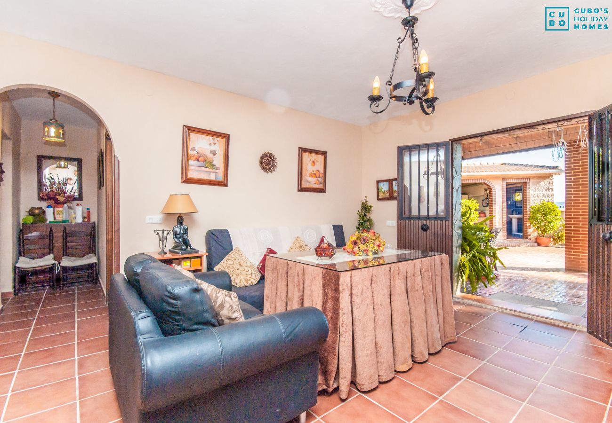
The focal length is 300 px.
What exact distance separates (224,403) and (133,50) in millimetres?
3364

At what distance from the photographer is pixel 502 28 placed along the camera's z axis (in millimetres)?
2645

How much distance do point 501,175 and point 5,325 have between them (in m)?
13.0

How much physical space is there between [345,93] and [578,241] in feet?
18.3

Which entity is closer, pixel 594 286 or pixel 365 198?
pixel 594 286

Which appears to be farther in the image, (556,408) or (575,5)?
(575,5)

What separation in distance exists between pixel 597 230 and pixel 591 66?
1.74 metres

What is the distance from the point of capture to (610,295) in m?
2.66

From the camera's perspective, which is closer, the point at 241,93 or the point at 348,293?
the point at 348,293

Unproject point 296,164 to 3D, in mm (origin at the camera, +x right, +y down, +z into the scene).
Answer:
(-156, -755, 4801)

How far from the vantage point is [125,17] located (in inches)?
100

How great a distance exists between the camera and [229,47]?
2.99 meters

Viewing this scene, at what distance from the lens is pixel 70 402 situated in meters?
1.90

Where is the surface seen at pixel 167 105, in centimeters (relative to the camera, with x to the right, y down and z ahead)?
(-169, -129, 364)

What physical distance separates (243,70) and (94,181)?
4.24 metres

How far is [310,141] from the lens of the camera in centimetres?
497

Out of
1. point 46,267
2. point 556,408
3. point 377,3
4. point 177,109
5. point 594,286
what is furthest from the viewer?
point 46,267

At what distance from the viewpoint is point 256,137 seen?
4367 millimetres

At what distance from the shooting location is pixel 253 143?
4332 millimetres

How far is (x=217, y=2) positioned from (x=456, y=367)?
11.3 ft

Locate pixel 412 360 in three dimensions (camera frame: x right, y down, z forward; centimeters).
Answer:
(86, 121, 241)

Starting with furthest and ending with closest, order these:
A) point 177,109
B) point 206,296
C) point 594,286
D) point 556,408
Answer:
point 177,109 > point 594,286 > point 556,408 > point 206,296

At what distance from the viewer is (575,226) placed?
5887 millimetres
